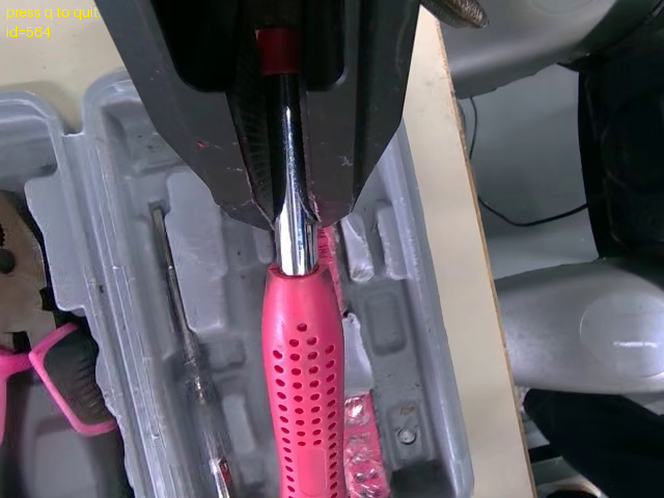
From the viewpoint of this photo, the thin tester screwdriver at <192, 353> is 15.9 cm away.
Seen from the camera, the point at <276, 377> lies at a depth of 10.8 cm.
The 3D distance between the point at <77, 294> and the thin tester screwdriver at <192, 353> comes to 4.8 cm.
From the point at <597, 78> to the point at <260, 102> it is 34.9 cm.
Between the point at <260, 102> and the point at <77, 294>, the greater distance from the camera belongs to the point at <77, 294>.
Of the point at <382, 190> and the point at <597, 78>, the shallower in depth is the point at <382, 190>.
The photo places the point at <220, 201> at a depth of 7.6 cm.
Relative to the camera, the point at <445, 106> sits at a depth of 18.7 cm.
